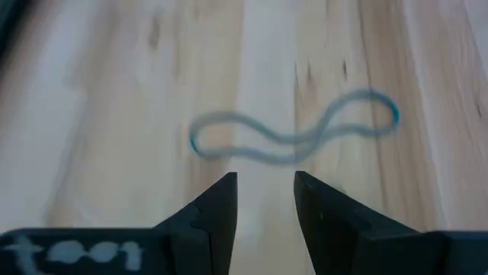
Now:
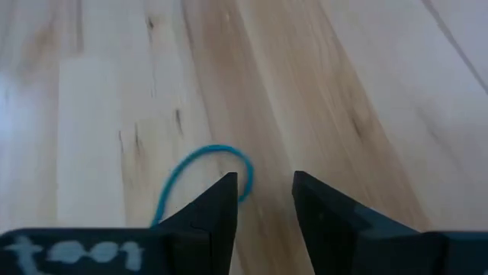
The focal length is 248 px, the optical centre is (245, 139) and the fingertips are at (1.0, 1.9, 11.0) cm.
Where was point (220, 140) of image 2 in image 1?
[375, 88]
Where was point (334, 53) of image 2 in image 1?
[472, 56]
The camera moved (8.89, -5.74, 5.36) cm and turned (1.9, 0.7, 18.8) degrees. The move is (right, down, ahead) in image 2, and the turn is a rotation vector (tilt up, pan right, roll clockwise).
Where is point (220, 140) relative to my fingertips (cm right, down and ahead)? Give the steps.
Same point in image 1: (375, 88)
Lens distortion: small
With the camera's turn undone = (375, 88) rotated by (-1.9, -0.7, -18.8) degrees = (348, 59)
Shift in x = 348 - 220 = 128 px
Pixels from centre = 348 - 245 = 103 px
Depth = (focal length * move right - pixels from centre * move ahead) / shift = (248 * 8.89 - 103 * 5.36) / 128 = (2204.72 - 552.08) / 128 = 1652.64 / 128 = 12.9 cm
Right of the camera = (x - centre x) * depth / focal length = (220 - 245) * 12.9 / 248 = -1.3 cm
Down from the camera = (y - centre y) * depth / focal length = (140 - 139) * 12.9 / 248 = 0.1 cm
From the fingertips = (right, down, depth) - fingertips = (-1.3, 0.1, 12.9) - (1.0, 1.9, 11.0) = (-2.3, -1.8, 1.9) cm
Between the fingers? no
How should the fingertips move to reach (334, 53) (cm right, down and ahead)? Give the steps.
Same point in image 1: (472, 56)
Lens distortion: small
With the camera's turn undone = (472, 56) rotated by (-1.9, -0.7, -18.8) degrees = (427, 0)
Shift in x = 427 - 334 = 93 px
Pixels from centre = 427 - 245 = 182 px
Depth = (focal length * move right - pixels from centre * move ahead) / shift = (248 * 8.89 - 182 * 5.36) / 93 = (2204.72 - 975.52) / 93 = 1229.2 / 93 = 13.2 cm
Right of the camera = (x - centre x) * depth / focal length = (334 - 245) * 13.2 / 248 = 4.7 cm
Down from the camera = (y - centre y) * depth / focal length = (53 - 139) * 13.2 / 248 = -4.6 cm
From the fingertips = (right, down, depth) - fingertips = (4.7, -4.6, 13.2) - (1.0, 1.9, 11.0) = (3.7, -6.5, 2.2) cm
Between the fingers? no
